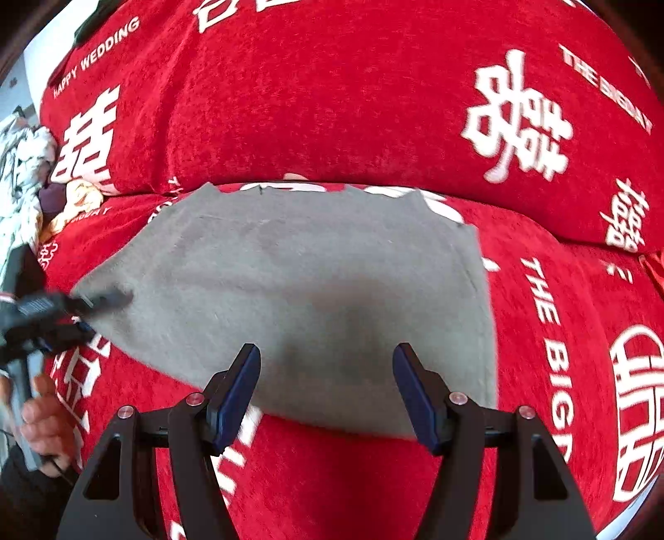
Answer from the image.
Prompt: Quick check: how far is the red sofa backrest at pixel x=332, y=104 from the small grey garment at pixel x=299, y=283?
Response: 23.1 cm

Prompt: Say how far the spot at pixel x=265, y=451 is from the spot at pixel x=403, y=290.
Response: 16.8 cm

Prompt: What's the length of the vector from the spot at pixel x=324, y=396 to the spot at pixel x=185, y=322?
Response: 14.0 cm

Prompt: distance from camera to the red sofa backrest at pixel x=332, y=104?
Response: 26.6 cm

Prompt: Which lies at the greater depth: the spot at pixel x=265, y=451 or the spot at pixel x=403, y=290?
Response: the spot at pixel x=403, y=290

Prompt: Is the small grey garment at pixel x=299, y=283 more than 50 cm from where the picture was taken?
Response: no

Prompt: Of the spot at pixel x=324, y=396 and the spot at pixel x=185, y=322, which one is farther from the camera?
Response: the spot at pixel x=185, y=322

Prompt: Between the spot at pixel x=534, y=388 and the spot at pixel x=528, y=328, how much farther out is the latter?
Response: 3.7 cm

